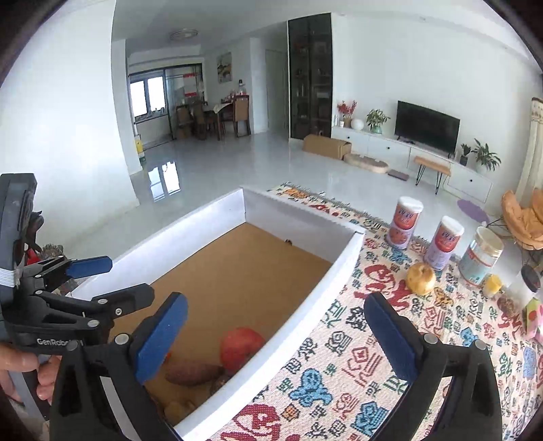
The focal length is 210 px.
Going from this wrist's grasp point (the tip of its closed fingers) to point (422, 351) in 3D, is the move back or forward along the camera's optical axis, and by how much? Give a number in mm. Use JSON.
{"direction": "back", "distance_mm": 76}

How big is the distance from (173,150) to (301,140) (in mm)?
2385

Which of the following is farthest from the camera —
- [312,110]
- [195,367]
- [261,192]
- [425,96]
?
[312,110]

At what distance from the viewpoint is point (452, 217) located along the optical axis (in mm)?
1454

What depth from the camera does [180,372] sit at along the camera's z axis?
0.205 metres

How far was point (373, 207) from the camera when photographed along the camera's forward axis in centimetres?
161.4

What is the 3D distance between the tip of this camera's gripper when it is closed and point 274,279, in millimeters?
250

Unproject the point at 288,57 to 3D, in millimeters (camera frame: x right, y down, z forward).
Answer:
(219, -2754, 2400)

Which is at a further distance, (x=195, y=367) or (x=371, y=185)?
(x=371, y=185)

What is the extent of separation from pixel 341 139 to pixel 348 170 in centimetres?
64.3

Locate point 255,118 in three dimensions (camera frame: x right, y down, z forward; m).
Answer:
(-0.388, -2.321, 3.764)

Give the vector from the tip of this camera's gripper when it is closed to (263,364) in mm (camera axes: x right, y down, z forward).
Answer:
(-11, 90, 43)

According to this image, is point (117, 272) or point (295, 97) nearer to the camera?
point (117, 272)

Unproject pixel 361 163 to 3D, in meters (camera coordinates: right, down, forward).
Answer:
(1.055, -0.845, 2.284)

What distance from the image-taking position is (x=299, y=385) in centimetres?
22.4

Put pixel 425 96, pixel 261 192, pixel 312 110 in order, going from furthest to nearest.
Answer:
pixel 312 110
pixel 425 96
pixel 261 192

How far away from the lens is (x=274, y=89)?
3.579 m

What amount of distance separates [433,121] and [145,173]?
12.784 feet

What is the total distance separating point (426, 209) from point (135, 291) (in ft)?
6.940

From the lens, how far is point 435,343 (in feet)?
0.177

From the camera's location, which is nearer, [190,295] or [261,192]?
[190,295]

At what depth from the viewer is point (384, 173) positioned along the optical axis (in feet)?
7.162

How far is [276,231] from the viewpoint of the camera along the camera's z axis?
18.44 inches

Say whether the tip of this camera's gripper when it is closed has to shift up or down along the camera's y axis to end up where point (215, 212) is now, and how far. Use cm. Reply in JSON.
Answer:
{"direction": "up", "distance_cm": 8.2}

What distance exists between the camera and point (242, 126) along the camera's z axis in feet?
12.634

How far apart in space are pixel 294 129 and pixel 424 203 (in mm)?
2301

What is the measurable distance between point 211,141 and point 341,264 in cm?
406.6
